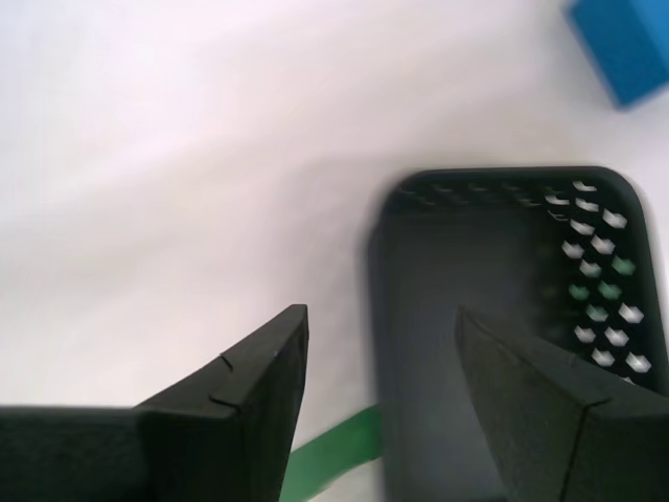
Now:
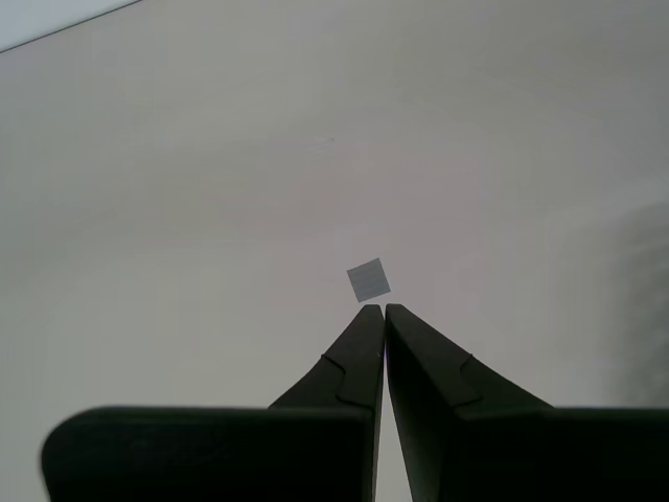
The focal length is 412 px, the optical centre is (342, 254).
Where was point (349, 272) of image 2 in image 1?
out of view
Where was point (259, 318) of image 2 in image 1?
out of view
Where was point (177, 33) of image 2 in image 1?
out of view
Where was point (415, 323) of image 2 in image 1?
on the gripper
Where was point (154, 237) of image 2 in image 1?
out of view
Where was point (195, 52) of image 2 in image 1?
out of view
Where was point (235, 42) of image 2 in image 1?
out of view
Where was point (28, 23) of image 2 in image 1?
out of view
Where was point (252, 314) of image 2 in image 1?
out of view
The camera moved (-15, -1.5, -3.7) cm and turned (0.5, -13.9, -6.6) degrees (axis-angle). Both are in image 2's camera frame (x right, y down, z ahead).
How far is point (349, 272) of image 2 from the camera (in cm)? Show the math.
Same point in image 1: out of view, so can't triangulate
Depth by eye ≈ 29.6 cm
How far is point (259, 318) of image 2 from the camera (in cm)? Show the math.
Same point in image 1: out of view, so can't triangulate
Depth by eye ≈ 29.9 cm
